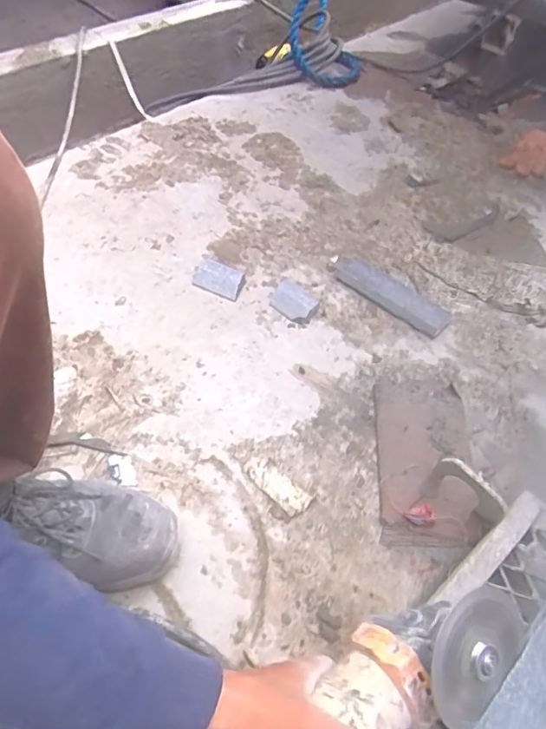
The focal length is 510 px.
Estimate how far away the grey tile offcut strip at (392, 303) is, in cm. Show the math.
Edge pixels: (338, 264), (445, 327)
Actual span: about 20.3 cm
Span in the image = sqrt((445 - 338)^2 + (327 - 264)^2) = 124 px
Depth = focal length * actual span / span in the image = 510 * 20.3 / 124 = 83.5 cm
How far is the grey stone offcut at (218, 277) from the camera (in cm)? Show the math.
Edge pixels: (195, 269), (242, 288)
Actual span: about 8.2 cm
Span in the image = sqrt((242 - 195)^2 + (288 - 269)^2) = 51 px
Depth = focal length * actual span / span in the image = 510 * 8.2 / 51 = 82.0 cm
